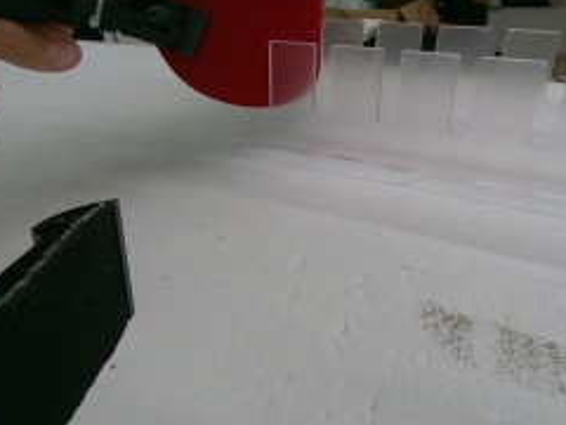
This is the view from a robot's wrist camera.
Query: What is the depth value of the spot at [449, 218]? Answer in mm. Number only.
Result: 237
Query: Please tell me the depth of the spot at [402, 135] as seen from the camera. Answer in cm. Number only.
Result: 27
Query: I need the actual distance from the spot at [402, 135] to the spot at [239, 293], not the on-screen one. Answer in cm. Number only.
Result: 12
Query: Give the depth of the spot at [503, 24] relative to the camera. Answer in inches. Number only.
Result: 65
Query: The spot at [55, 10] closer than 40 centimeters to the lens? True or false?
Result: true
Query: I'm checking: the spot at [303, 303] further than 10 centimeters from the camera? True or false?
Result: true
